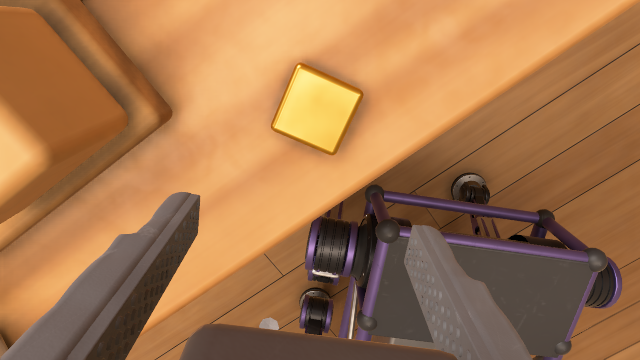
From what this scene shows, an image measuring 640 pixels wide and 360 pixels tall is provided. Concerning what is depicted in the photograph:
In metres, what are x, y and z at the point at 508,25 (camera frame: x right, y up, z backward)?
(0.119, 0.098, -0.274)

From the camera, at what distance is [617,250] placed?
1235 mm

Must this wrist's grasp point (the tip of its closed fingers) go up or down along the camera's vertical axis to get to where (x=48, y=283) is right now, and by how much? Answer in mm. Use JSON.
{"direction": "down", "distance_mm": 60}

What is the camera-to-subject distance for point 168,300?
1.108 feet

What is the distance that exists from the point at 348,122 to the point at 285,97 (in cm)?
4.4

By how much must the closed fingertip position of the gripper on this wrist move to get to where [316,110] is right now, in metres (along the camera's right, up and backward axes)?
(0.004, 0.064, -0.111)

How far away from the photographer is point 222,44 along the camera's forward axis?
0.904ft

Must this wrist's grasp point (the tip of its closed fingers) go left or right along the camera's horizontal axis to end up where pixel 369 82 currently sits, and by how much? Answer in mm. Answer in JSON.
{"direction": "right", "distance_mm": 38}

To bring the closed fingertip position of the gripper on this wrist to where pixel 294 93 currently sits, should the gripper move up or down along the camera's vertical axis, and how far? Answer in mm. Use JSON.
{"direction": "up", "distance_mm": 74}

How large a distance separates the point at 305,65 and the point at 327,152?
5.8 centimetres

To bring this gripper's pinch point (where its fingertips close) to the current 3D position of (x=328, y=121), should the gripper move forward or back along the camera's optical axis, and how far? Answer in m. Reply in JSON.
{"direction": "forward", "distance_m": 0.113}

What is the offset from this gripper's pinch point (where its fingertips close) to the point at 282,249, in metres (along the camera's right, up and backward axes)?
(-0.100, -0.177, -1.053)

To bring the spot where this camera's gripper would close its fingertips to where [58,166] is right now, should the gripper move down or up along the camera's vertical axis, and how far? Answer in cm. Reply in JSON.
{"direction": "up", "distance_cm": 2.5}

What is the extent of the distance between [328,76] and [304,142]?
4.5cm

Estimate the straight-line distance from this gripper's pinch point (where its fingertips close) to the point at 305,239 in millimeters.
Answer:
1055

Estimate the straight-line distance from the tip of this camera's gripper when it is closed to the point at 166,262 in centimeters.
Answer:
5.7

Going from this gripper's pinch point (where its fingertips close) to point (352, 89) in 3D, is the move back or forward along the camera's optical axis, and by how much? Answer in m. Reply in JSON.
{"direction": "forward", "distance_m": 0.107}

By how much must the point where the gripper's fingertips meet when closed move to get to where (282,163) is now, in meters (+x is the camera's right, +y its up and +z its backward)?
(-0.020, 0.030, -0.135)

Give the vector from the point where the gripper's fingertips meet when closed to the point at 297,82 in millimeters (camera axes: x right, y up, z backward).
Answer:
(-8, 80, -105)

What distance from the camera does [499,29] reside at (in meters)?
0.275
